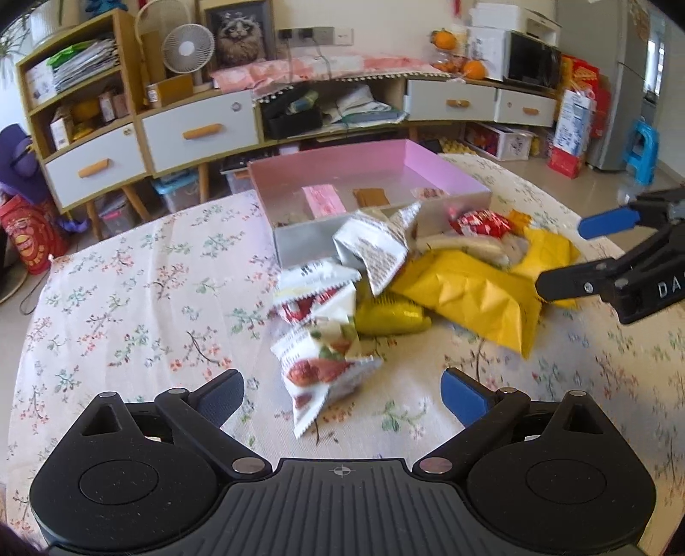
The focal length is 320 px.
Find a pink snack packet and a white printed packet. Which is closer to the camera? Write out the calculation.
Pink snack packet: pixel (324, 201), depth ≈ 33.9 cm
White printed packet: pixel (369, 236), depth ≈ 22.9 cm
Comparison: 22.9 < 33.9
Closer to the camera: white printed packet
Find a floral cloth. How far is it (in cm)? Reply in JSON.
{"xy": [162, 306], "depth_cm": 28.0}
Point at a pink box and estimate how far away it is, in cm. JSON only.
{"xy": [398, 167], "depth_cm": 47.8}
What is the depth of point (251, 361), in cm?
23.6
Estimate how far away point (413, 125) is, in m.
1.114
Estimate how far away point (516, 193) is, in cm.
42.8
